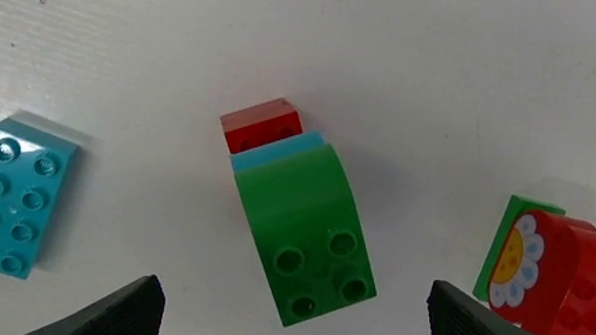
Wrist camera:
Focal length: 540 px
Would you mind estimating how wide the green brick at x=298, y=203 is? Reply in plain English.

Around 3.0 cm, I'd say.

How long is the green brick at x=298, y=203? Reply in plain English.

Somewhere around 4.8 cm.

depth of the green brick at x=298, y=203
Reply in plain English.

Roughly 15.5 cm.

